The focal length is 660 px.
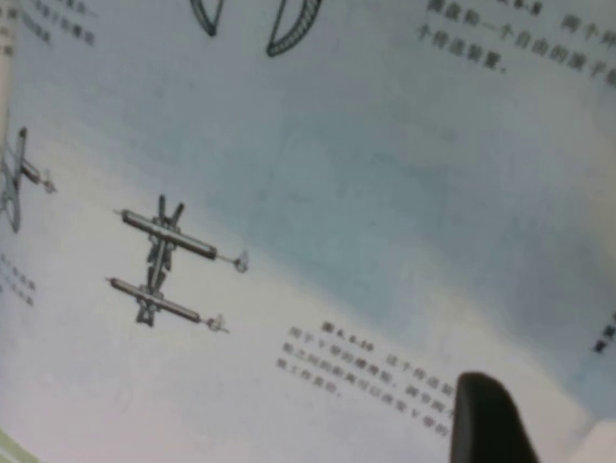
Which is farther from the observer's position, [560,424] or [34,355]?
[34,355]

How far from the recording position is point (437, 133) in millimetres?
127

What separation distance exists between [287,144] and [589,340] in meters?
0.071

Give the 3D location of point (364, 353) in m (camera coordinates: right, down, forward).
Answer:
(0.013, 0.028, 0.149)

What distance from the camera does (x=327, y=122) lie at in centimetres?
13.3

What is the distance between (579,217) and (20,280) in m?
0.139

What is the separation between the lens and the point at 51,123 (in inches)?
6.11

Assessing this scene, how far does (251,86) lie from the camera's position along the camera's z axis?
0.135m

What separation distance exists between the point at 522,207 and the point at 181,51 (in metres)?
0.075

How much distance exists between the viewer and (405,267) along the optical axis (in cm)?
13.8

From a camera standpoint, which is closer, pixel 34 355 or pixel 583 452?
pixel 583 452

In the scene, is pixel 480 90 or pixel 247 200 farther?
pixel 247 200

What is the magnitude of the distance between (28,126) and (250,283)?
0.214ft

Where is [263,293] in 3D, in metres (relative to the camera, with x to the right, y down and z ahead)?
(-0.010, 0.014, 0.151)

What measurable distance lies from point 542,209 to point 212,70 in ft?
0.232

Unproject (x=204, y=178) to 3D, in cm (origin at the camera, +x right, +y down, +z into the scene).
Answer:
(-2.3, -1.2, 14.5)

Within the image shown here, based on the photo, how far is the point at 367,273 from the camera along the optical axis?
0.141 m

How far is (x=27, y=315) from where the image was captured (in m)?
0.179

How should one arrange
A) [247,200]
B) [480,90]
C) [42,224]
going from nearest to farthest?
[480,90] → [247,200] → [42,224]

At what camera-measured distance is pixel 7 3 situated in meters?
0.171

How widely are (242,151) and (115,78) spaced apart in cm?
3.3

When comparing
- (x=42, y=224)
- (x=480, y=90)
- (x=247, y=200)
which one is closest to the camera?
(x=480, y=90)

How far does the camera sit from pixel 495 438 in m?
0.090
